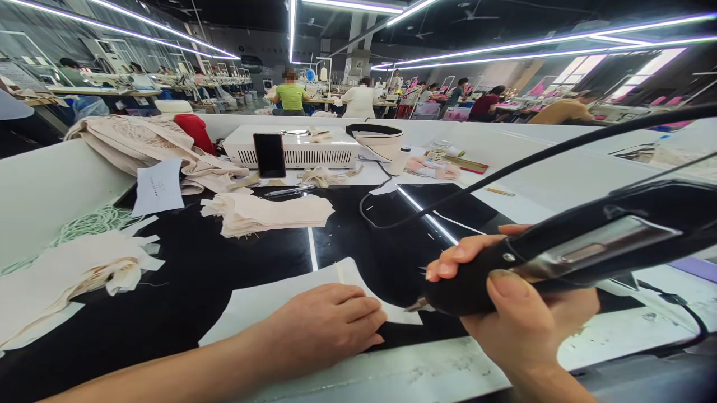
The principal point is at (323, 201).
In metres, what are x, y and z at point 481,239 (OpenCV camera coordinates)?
(0.121, 0.039, 0.133)

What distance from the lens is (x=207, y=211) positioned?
0.35m

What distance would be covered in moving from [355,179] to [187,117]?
0.53m

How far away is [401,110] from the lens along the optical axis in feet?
16.95

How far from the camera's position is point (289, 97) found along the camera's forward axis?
2.16 metres

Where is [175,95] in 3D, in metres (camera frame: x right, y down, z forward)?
(-2.690, -2.550, 3.138)

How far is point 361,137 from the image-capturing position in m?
0.59

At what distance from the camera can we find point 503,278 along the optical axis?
0.316ft

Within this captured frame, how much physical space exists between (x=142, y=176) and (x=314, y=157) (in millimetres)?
414

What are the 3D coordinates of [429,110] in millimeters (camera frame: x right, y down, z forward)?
(2755, -3135, 4501)

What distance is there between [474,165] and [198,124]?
1.00 m

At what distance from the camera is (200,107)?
128.95 inches

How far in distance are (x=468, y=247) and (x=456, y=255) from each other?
0.01m

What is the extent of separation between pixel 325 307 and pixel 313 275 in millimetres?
82

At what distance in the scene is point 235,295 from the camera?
228 mm

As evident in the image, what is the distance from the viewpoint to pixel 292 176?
52.8cm

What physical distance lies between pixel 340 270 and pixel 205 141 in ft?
2.02

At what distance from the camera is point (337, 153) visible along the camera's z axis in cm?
53.8
